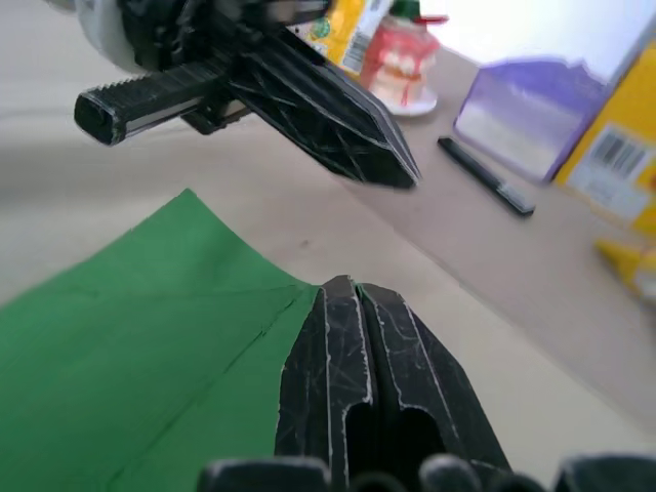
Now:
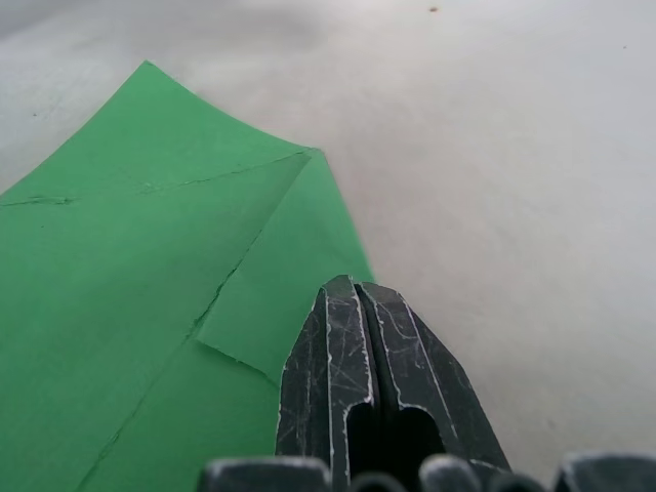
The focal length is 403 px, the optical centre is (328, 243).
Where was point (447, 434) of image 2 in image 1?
on the gripper
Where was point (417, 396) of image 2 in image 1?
on the gripper
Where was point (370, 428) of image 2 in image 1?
on the gripper
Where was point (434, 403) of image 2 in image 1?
on the gripper
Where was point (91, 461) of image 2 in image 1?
out of view
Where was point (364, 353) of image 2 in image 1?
on the gripper
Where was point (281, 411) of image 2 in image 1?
on the gripper
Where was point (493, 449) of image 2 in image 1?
on the gripper
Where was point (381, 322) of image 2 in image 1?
on the gripper
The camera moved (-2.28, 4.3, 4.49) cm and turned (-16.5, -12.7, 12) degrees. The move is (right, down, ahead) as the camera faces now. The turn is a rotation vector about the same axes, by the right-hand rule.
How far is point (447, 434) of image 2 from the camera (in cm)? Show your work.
Match in image 1: it moves with the camera, so can't triangulate
Estimated depth: about 5.4 cm
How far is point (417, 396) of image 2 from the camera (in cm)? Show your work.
Match in image 1: it moves with the camera, so can't triangulate
Estimated depth: about 5.9 cm
